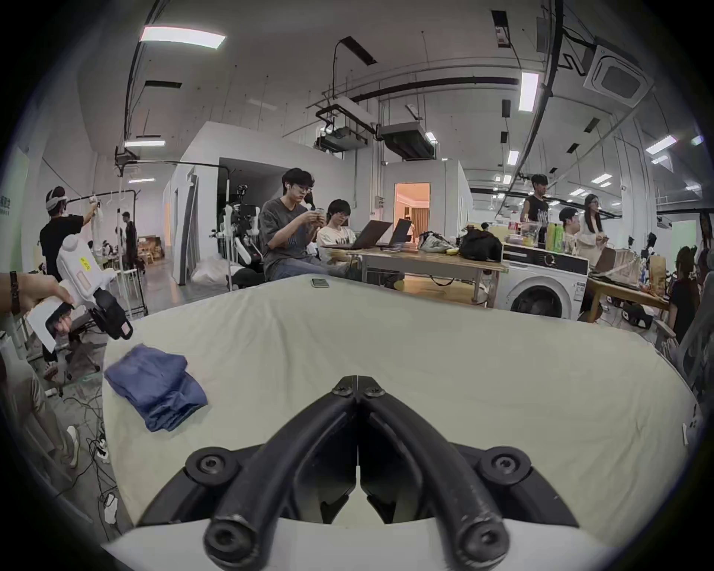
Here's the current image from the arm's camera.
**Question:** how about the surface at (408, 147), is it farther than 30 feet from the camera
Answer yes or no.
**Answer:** No.

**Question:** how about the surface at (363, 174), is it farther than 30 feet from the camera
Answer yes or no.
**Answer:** No.

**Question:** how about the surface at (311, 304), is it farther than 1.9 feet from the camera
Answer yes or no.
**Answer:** Yes.

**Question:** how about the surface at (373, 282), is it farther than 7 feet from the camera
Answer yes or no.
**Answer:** No.

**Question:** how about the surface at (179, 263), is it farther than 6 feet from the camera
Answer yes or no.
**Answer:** Yes.

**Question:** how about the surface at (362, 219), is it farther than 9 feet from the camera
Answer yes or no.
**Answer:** Yes.

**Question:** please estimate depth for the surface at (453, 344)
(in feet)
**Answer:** 1.7 feet.

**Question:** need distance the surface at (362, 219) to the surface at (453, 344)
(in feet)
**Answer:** 19.6 feet.

